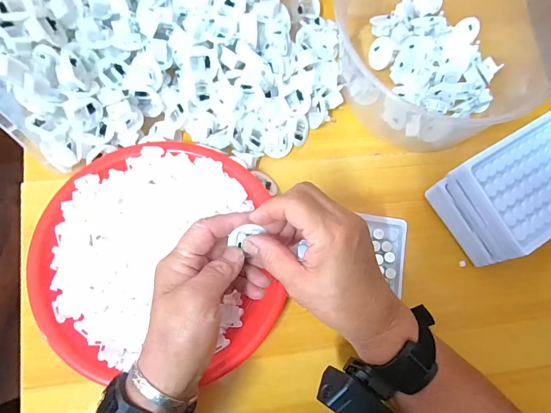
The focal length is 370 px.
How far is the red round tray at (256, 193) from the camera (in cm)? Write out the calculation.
Edge pixels: (27, 292), (285, 292)
Physical span ≈ 24.4 cm
Span in the image = 285 − 27 = 258 px
Depth = focal length × physical span / span in the image = 370 × 24.4 / 258 = 35.0 cm
